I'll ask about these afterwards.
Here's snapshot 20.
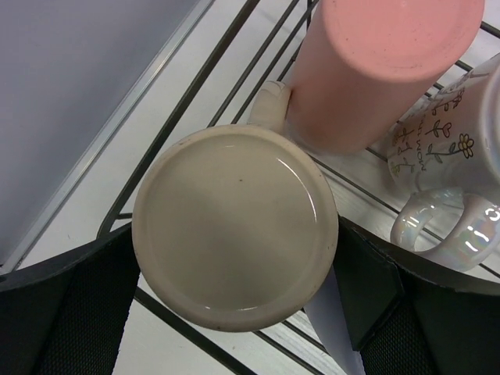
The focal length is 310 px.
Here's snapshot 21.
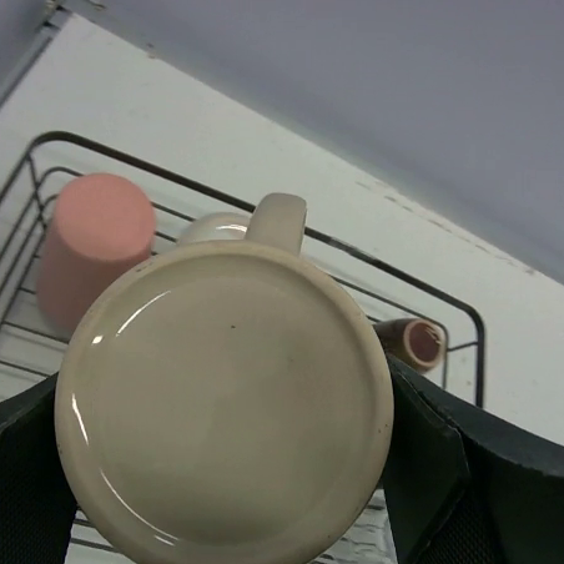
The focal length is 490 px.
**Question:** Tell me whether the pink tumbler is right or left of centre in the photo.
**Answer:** left

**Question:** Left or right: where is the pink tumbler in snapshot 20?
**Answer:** right

